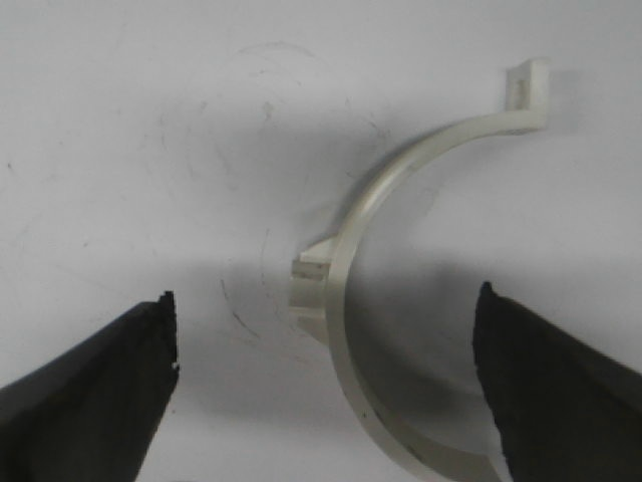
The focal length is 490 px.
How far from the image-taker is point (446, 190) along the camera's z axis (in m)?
0.165

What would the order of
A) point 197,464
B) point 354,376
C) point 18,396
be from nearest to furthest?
1. point 18,396
2. point 354,376
3. point 197,464

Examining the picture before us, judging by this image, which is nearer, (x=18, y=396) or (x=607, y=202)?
(x=18, y=396)

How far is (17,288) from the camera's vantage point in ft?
0.551

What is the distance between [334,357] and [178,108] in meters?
0.095

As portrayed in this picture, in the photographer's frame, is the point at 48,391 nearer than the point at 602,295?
Yes

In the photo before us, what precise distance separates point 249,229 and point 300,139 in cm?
3.5

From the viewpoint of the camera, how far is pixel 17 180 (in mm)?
166

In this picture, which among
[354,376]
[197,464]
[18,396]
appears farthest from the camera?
[197,464]

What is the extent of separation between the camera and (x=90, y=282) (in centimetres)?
16.7

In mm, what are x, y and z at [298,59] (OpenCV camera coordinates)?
(-8, -53, 163)

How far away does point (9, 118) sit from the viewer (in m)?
0.165

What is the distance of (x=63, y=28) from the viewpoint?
0.163 metres

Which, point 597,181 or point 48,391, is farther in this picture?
point 597,181

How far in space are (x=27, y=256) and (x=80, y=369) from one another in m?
0.108

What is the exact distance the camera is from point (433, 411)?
16.9 centimetres

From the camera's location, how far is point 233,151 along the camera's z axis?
165 millimetres

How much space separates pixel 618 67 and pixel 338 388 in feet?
0.464

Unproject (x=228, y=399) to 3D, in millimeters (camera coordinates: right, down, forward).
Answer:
(-32, 62, 169)

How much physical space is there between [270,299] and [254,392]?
32 millimetres

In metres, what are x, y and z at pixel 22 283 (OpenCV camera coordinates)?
(-0.101, 0.022, 0.168)

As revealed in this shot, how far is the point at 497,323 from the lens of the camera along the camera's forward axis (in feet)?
0.356

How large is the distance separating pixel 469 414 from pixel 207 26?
15.7 cm
